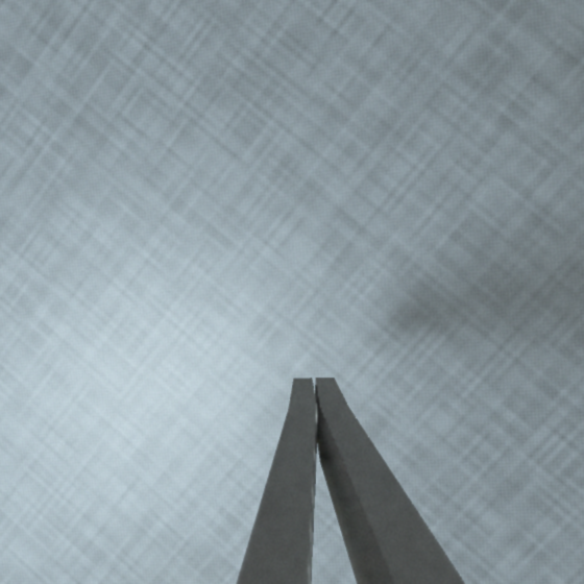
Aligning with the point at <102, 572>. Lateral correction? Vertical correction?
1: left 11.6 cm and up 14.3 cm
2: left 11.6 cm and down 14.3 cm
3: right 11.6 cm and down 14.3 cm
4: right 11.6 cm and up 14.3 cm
2

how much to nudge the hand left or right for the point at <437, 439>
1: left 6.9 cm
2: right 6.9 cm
2

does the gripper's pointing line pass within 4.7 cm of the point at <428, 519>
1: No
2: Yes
1

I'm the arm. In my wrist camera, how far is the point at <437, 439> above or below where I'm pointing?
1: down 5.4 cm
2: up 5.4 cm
1

